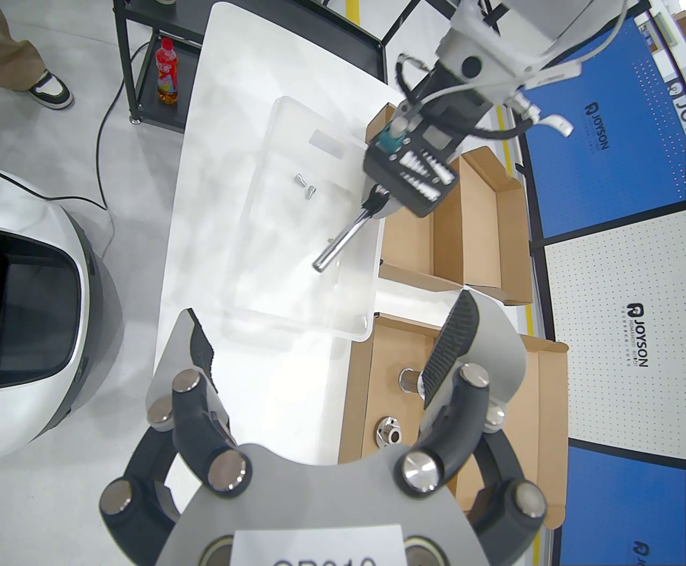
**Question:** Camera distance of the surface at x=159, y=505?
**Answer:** Somewhere near 6.0 centimeters.

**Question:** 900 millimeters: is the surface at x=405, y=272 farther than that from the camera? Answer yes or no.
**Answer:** no

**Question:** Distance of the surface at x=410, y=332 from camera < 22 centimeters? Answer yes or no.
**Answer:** no

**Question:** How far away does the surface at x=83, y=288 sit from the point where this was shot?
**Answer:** It's about 46.0 centimeters away.

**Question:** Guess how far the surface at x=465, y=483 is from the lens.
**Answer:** Roughly 42.0 centimeters from the viewpoint.

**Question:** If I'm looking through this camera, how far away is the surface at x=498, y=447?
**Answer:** Roughly 7.2 centimeters from the viewpoint.

